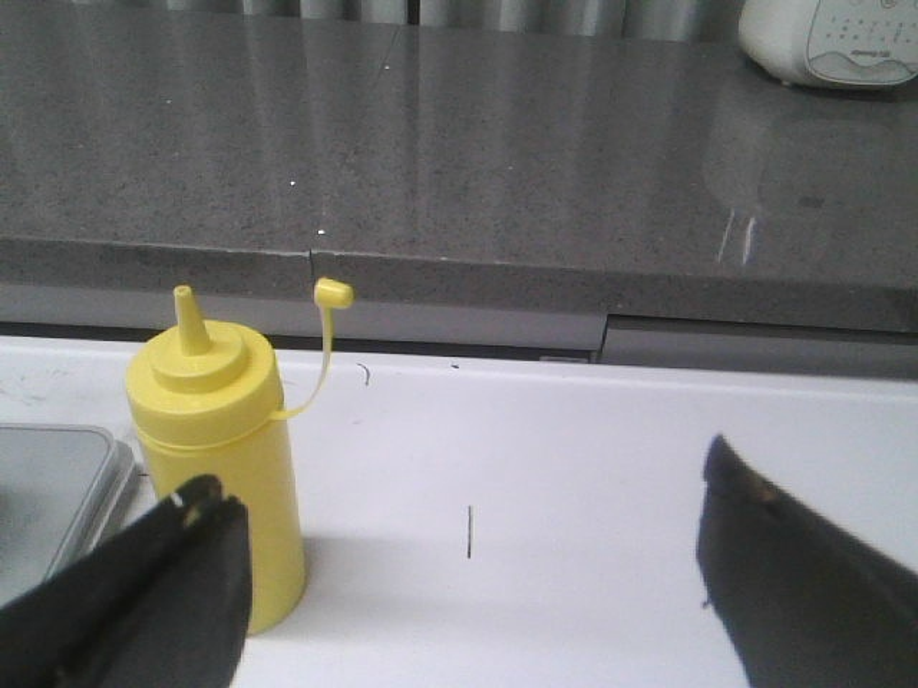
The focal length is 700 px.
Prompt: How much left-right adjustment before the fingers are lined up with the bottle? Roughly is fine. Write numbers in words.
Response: left: ten centimetres

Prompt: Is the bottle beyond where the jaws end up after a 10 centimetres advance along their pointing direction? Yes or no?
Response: yes

